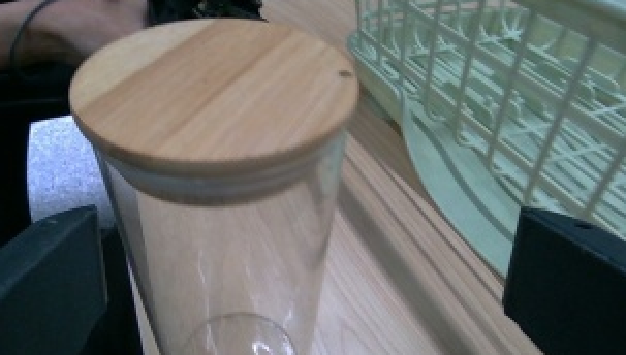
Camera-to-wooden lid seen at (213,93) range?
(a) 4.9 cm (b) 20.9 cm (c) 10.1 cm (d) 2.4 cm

c

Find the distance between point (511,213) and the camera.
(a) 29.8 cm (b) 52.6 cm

a

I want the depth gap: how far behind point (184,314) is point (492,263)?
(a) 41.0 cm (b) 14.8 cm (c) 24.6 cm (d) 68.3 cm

b

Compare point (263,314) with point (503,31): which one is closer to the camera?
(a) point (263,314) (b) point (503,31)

a

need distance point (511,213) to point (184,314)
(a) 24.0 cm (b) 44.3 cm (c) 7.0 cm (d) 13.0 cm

a

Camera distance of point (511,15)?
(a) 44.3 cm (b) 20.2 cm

a

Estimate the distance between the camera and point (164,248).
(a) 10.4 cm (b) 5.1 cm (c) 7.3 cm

a

